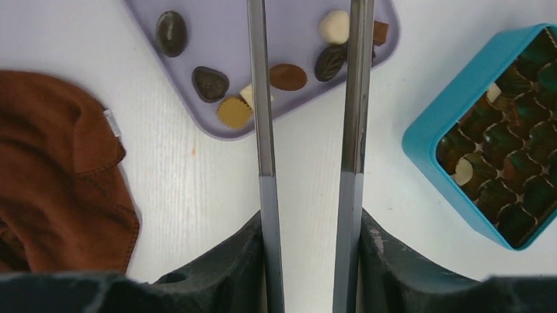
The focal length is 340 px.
* **L/R of the reddish-brown cloth located at (x=43, y=165) w.r.t. gripper:** Left
* **the reddish-brown cloth located at (x=43, y=165) distance along gripper axis:** 9.9 centimeters
* **claw tip to the lilac tray located at (x=215, y=10) distance:** 23.3 centimeters
